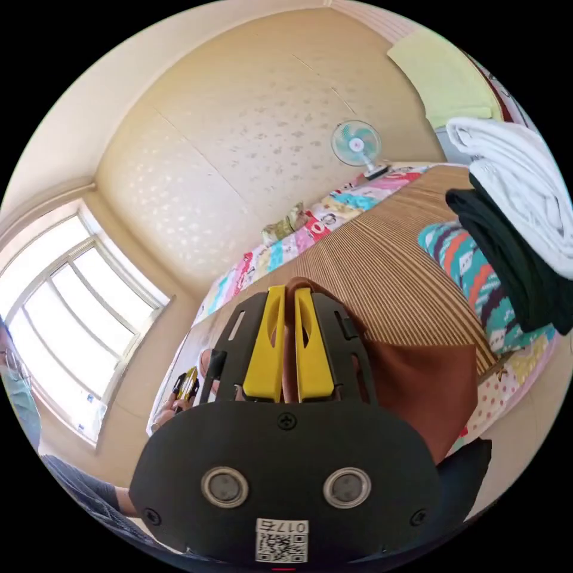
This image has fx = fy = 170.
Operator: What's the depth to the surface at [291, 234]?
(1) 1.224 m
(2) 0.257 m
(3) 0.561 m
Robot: 1
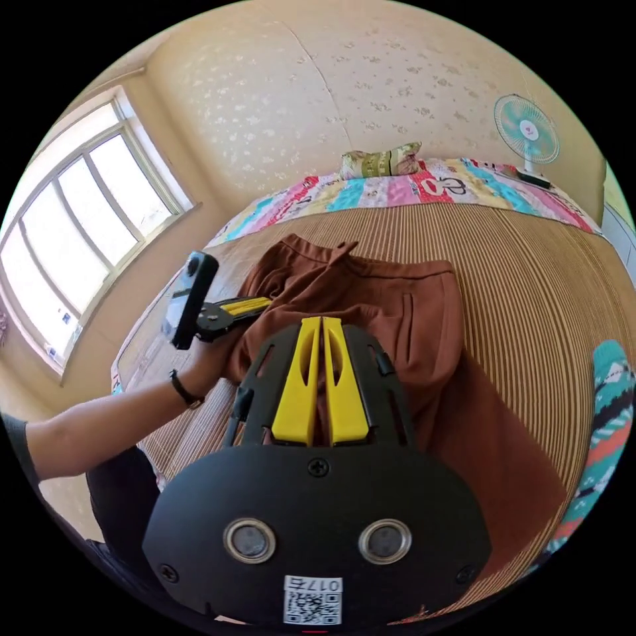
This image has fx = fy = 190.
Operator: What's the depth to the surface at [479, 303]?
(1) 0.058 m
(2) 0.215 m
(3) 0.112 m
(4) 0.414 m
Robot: 2
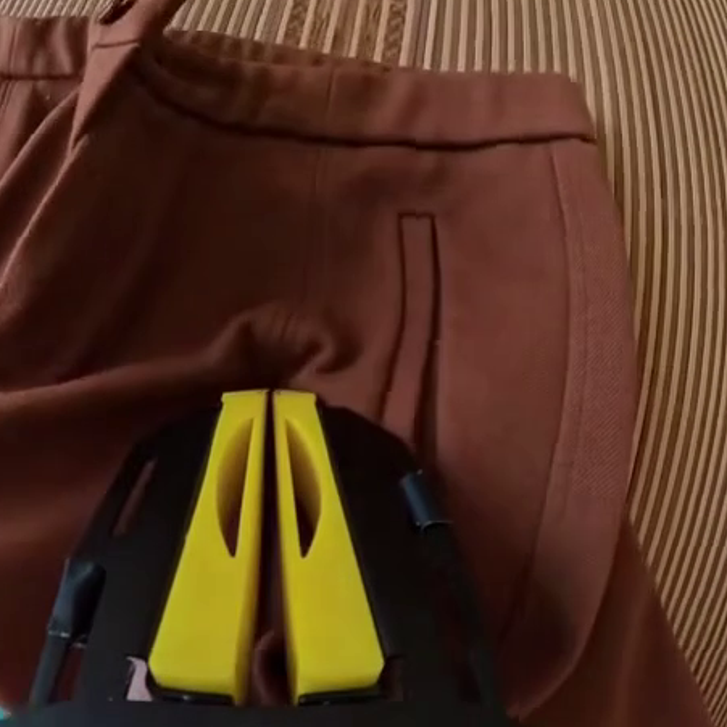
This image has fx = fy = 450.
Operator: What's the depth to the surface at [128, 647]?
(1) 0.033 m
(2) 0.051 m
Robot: 2
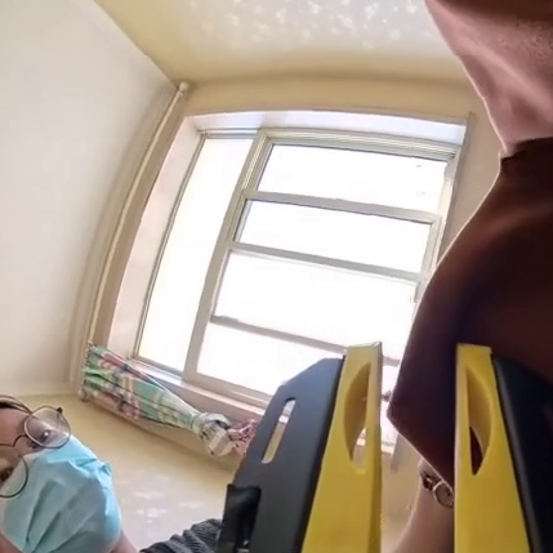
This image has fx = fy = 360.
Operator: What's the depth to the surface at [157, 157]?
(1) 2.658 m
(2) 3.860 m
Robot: 1
